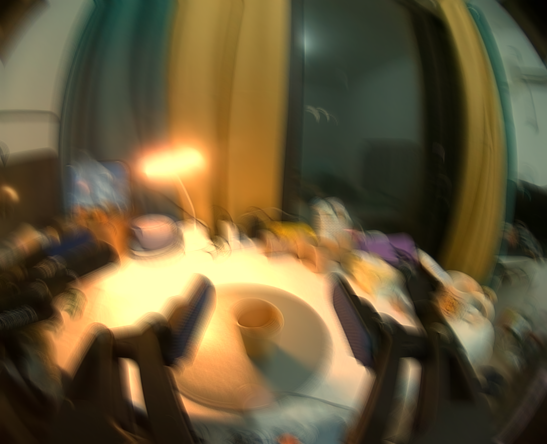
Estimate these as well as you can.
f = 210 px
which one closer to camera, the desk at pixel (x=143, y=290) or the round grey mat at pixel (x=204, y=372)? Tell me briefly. the round grey mat
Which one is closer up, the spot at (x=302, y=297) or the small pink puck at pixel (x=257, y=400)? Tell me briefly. The small pink puck at pixel (x=257, y=400) is closer to the camera.
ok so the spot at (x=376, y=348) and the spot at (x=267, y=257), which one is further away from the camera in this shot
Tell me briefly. The spot at (x=267, y=257) is deeper.
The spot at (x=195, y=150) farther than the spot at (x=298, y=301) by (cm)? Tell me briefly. Something like 12.7 cm.
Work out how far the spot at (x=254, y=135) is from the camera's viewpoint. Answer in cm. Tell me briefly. Close to 59.8 cm.
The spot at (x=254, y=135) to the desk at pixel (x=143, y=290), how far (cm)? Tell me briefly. It comes to 53.2 cm.
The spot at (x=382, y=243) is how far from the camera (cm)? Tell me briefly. Depth: 63.1 cm.
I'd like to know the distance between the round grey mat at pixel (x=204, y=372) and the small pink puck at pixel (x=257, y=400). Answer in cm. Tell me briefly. I'd say 9.8 cm.
